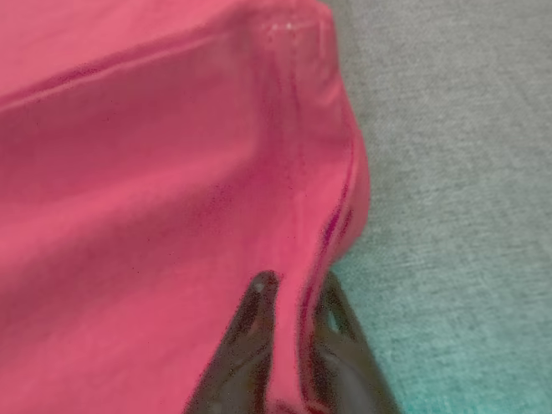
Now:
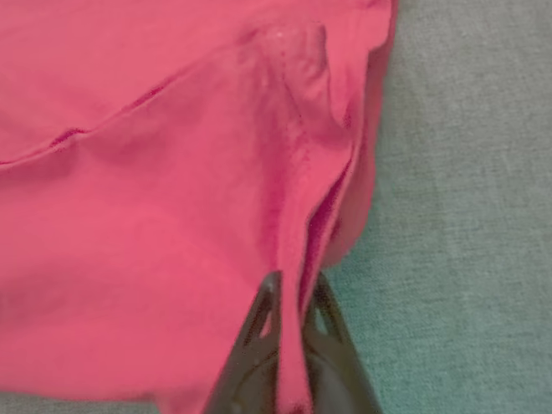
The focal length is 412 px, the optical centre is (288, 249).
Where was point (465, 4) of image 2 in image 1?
out of view
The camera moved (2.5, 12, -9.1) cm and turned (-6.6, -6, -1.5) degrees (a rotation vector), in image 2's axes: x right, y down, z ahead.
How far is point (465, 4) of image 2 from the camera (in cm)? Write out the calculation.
Match in image 1: out of view, so can't triangulate
Depth by eye ≈ 17.8 cm
